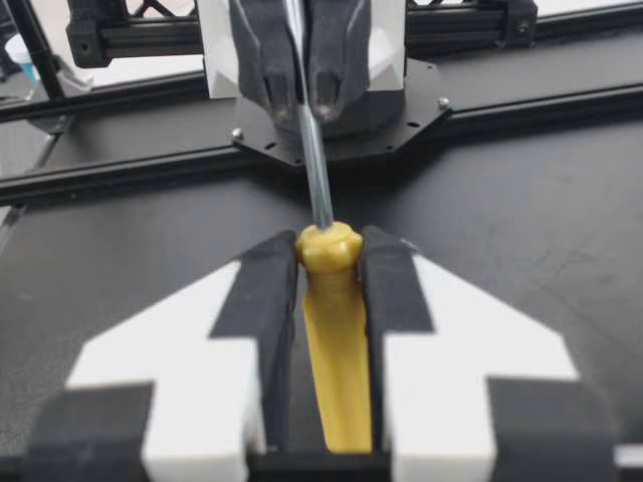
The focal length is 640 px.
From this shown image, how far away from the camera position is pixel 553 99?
0.577 metres

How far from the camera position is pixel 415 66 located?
2.083 ft

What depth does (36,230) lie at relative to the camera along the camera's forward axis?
0.568 metres

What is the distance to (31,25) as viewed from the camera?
682 millimetres

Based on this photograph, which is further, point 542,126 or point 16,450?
point 542,126

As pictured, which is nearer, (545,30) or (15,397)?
(15,397)

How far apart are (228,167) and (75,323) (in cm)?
20.7

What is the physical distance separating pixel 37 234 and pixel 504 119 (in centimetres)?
42.9

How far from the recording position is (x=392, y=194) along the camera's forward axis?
20.87 inches

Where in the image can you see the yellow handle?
(337, 340)

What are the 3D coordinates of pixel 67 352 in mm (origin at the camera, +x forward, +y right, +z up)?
(444, -174, -71)

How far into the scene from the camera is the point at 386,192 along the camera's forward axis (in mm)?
534

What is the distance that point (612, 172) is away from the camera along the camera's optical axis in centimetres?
51.0

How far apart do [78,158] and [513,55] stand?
1.546 feet

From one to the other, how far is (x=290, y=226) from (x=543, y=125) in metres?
0.251

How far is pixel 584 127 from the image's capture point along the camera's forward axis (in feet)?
1.854

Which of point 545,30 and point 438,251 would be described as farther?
point 545,30

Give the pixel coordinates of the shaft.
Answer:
(315, 172)

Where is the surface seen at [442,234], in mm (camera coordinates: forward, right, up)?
(482, 93, 12)
